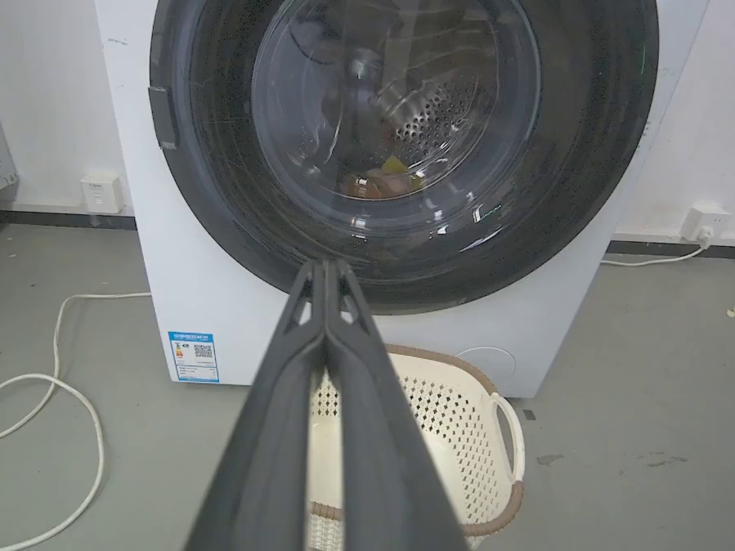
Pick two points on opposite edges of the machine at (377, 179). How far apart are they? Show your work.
True span ≈ 60.1 cm
Edge pixels: (129, 179), (635, 179)
Span in the image = 635 − 129 = 506 px
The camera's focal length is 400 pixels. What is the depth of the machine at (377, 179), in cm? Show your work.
Distance = focal length × true span ÷ span in the image = 400 × 60.1 ÷ 506 = 47.5 cm
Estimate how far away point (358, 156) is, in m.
0.492
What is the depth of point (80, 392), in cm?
67.6
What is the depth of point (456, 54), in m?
0.427
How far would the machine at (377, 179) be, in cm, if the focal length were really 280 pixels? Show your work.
Distance = focal length × true span ÷ span in the image = 280 × 60.1 ÷ 506 = 33.3 cm
